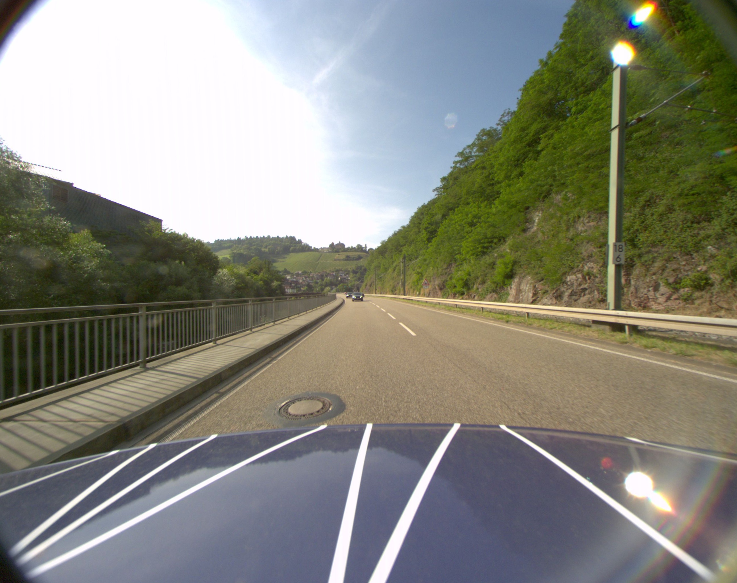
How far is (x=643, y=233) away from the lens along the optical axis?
12.9 m

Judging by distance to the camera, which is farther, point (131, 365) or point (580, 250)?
point (580, 250)

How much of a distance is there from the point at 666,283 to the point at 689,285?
70 cm

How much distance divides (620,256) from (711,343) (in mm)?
2889

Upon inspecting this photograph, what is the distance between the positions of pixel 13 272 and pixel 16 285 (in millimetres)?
3808

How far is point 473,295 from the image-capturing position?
33274 mm

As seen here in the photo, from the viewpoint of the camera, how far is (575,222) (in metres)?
18.9

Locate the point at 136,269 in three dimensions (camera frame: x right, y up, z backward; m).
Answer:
(-26.29, 2.77, -29.09)

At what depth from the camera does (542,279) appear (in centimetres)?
2027

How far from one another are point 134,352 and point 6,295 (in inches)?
726

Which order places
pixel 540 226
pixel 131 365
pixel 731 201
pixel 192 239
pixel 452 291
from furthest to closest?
1. pixel 192 239
2. pixel 452 291
3. pixel 540 226
4. pixel 731 201
5. pixel 131 365

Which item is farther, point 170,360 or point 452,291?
point 452,291

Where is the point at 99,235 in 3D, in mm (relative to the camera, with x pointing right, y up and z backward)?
(-31711, 6861, -30302)

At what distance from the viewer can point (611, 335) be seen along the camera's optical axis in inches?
263

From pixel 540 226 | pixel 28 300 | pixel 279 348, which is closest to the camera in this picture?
pixel 279 348

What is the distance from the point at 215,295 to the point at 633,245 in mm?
43904

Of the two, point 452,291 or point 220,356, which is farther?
point 452,291

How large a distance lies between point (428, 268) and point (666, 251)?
149 feet

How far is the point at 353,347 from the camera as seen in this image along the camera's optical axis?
26.3ft

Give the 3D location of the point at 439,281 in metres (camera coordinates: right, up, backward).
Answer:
(12.99, 2.46, -48.36)

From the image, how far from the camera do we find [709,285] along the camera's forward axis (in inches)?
404

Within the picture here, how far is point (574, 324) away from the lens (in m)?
8.25

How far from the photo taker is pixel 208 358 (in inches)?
240
